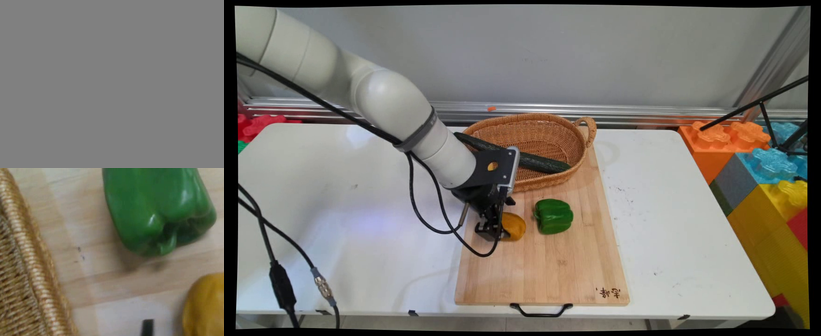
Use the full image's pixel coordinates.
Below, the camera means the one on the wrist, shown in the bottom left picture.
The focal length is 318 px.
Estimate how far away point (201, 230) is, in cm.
23.7
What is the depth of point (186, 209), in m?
0.197
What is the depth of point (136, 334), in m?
0.255
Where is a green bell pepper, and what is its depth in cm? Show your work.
Position in the image: (156, 198)
Edge pixels: (110, 213), (199, 175)
Span in pixels = √((199 − 110)² + (213 − 175)²) = 97 px
Physical span ≈ 6.2 cm
Distance = focal length × physical span / span in pixels = 318 × 6.2 / 97 = 20.3 cm
